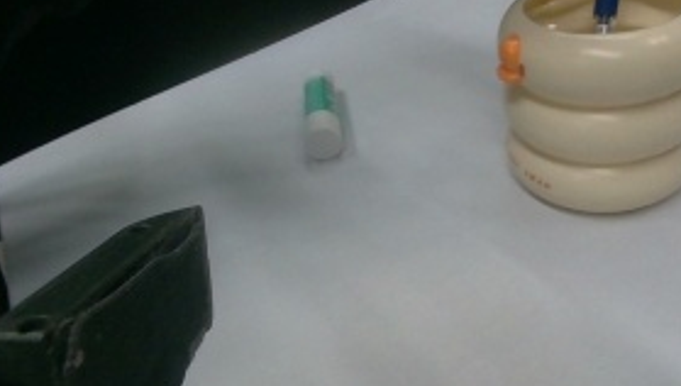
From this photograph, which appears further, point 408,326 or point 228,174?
point 228,174

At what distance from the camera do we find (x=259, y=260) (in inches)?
12.33

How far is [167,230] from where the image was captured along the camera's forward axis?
8.2 centimetres

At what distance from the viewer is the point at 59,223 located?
0.40 m

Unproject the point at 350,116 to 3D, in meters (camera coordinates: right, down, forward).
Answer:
(0.009, -0.059, 0.410)

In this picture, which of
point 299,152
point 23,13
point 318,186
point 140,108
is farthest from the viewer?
point 140,108

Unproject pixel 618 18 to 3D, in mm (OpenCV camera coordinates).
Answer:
(150, -95, 271)

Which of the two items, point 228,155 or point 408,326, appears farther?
point 228,155

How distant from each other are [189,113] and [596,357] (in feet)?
1.28

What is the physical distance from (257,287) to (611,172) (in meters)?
0.19

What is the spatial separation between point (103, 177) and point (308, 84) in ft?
0.57

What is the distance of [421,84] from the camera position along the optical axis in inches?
16.62

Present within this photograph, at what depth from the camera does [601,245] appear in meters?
0.25

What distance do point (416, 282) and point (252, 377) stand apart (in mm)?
90

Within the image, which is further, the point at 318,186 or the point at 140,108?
the point at 140,108

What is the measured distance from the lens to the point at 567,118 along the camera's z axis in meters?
0.23

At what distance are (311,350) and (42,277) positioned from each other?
7.89 inches

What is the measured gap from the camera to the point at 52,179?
1.489 ft

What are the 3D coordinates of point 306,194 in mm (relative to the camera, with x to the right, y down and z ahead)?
(-21, 1, 349)

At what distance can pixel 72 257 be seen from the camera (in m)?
0.36

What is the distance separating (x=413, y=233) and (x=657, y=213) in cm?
12.9

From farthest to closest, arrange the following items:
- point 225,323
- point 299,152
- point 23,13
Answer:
1. point 299,152
2. point 225,323
3. point 23,13

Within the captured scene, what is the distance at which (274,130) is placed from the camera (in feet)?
1.39
